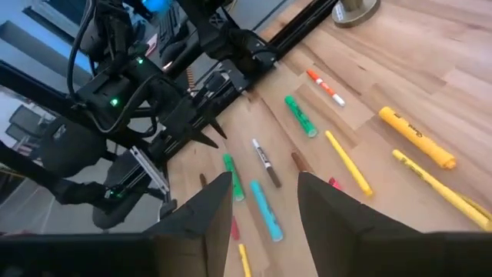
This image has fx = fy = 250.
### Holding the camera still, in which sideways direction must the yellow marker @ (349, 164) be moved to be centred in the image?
Left

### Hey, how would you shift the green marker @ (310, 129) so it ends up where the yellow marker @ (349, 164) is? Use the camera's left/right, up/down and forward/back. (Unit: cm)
Right: 4.0 centimeters, down: 5.5 centimeters, back: 7.5 centimeters

